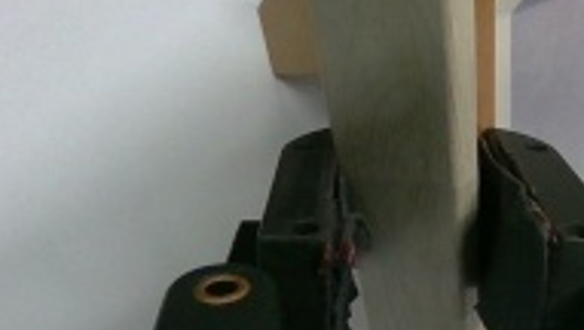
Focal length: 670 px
<question>Checking: how far is the spot at pixel (38, 93) from my camera right now? No need to be exact. Say it as you would aloud.</question>
<answer>twenty-eight centimetres</answer>
<question>whether the spot at pixel (7, 203) is farther from the viewer than the spot at pixel (362, 102)
(Y/N)</question>
<answer>Y</answer>
<question>how far behind the spot at pixel (447, 7), depth-wise, is the spot at pixel (209, 71)? No need to be exact. Say it as you would aloud.</question>
<answer>twenty-two centimetres</answer>
<question>Give me the range from the camera to the spot at pixel (99, 261). No need to be exact. Say it as you would aloud.</question>
<answer>twenty-three centimetres</answer>
